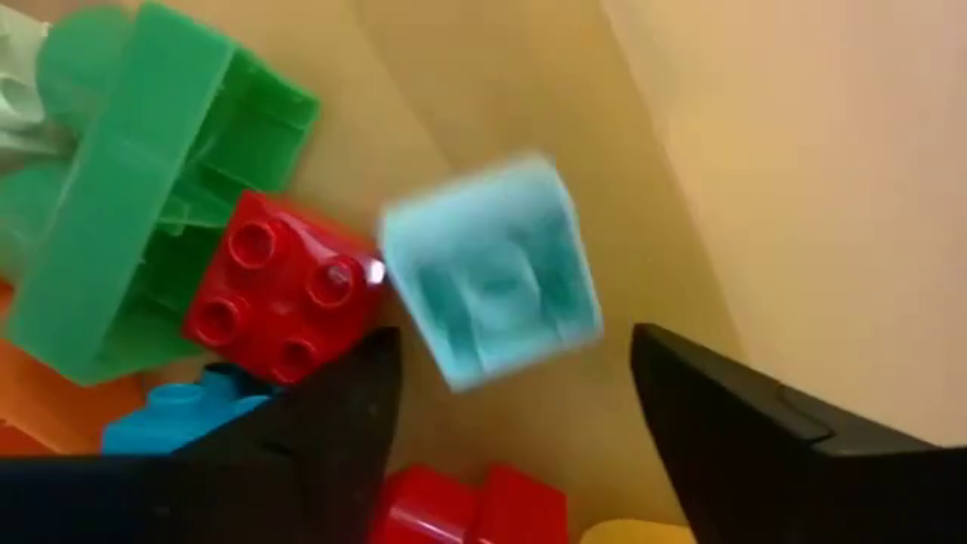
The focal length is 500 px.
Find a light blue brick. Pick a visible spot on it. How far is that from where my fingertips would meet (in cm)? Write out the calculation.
Where the fingertips would meet: at (528, 355), depth ≈ 10.9 cm
Light blue brick: at (491, 272), depth ≈ 9.0 cm
Ahead = object depth − fingertip depth = 9.0 − 10.9 = -1.9 cm
Right of the fingertips ≈ -0.9 cm
Down from the fingertips ≈ -1.8 cm
Distance = √(ahead² + right² + down²) = √((-1.9)² + (-0.9)² + (-1.8)²) = 2.8 cm
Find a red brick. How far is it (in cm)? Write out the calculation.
Pixel: (280, 302)
Edges: (212, 260), (362, 333)
Size in the image = √((362 − 212)² + (333 − 260)²) = 167 px
Actual size ≈ 3.1 cm
Distance from the camera = focal length × actual size / size in the image = 500 × 3.1 / 167 = 9.3 cm
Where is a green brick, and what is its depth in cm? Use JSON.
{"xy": [136, 197], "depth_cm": 8.2}
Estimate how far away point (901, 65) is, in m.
0.111
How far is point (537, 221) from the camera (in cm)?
8.7
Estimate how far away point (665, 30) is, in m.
0.111
